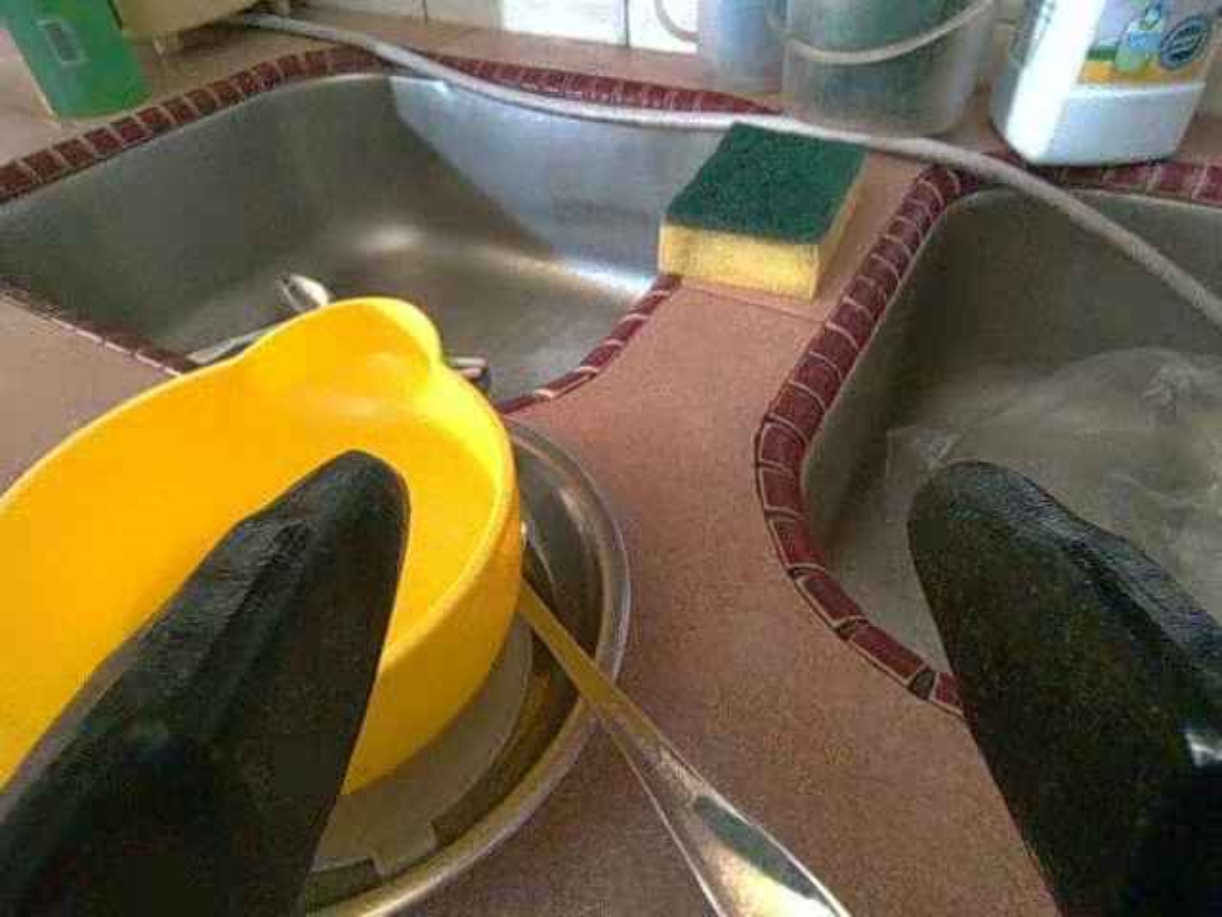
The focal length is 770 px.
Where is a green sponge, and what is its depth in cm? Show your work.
Pixel: (760, 214)
Endpoints: (680, 193), (845, 226)
Size in pixels = sqrt((845 - 680)**2 + (226 - 193)**2) = 168 px
Actual size ~ 6.8 cm
Depth = focal length * actual size / size in pixels = 770 * 6.8 / 168 = 31.2 cm
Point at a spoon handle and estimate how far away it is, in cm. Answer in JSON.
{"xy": [749, 874], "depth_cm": 12.4}
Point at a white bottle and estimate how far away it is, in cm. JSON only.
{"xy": [1100, 85], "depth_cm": 34.1}
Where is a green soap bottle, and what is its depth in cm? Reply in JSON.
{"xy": [73, 48], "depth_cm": 47.2}
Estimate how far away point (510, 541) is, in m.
0.147
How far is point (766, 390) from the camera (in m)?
0.263
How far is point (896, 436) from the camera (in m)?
0.357
